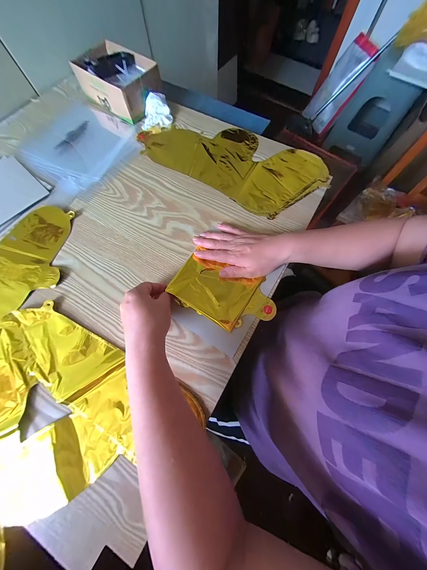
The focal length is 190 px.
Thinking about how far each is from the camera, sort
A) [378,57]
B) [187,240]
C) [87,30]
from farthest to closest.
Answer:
[378,57] → [87,30] → [187,240]

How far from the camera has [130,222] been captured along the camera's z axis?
0.393 metres

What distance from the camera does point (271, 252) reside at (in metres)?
0.312

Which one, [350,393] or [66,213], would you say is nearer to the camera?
[350,393]

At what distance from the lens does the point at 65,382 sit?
0.964ft

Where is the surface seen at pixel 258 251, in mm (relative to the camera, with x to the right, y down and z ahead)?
(75, -57, 315)

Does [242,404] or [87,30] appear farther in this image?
[87,30]

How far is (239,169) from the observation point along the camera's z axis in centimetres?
43.9

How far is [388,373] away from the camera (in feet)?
0.495

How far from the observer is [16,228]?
0.385 metres

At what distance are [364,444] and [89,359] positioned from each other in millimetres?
352

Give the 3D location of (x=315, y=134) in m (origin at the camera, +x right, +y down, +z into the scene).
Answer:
(0.876, -1.294, 1.618)

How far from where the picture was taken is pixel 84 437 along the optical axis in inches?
10.60

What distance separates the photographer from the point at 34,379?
11.63 inches

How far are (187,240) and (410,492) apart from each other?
377 millimetres

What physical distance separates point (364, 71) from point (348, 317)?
216.1 centimetres

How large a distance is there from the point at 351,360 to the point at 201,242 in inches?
11.10

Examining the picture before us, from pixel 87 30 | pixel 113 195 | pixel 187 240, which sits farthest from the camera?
pixel 87 30

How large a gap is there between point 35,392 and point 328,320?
447 millimetres

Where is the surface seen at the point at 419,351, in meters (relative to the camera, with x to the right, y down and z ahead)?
(0.155, 0.050, 0.142)

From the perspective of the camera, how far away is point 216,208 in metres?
0.404

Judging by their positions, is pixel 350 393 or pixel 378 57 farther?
pixel 378 57

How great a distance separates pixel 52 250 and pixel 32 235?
0.188 feet
